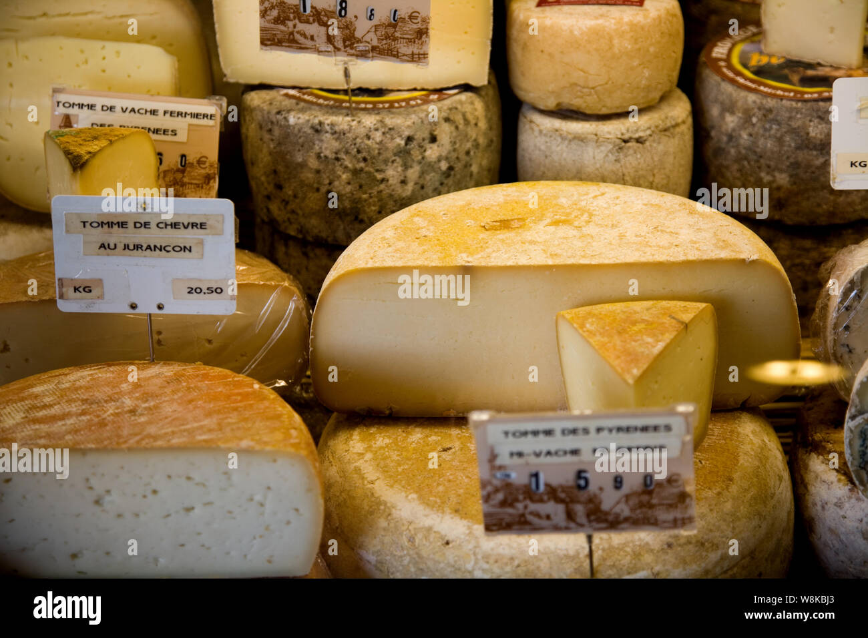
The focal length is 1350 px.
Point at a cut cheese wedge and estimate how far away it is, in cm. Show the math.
Location: (512, 285)
Edges: (314, 324), (780, 265)
Apparent size = sqrt((780 - 314)**2 + (324 - 265)**2) = 470 px
True size ~ 26.0 cm
Distance = focal length * true size / apparent size = 1350 * 26.0 / 470 = 74.7 cm
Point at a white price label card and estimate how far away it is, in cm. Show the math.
Location: (586, 470)
Edges: (480, 471), (692, 470)
Apparent size = sqrt((692 - 480)**2 + (471 - 470)**2) = 212 px
True size ~ 9.4 cm
Distance = focal length * true size / apparent size = 1350 * 9.4 / 212 = 59.9 cm
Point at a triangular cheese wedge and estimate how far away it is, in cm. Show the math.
Location: (639, 357)
Edges: (558, 350), (716, 360)
Apparent size = sqrt((716 - 558)**2 + (360 - 350)**2) = 158 px
True size ~ 7.9 cm
Distance = focal length * true size / apparent size = 1350 * 7.9 / 158 = 67.5 cm
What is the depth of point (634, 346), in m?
0.661
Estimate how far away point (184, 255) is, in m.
0.702
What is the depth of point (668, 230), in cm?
75.9
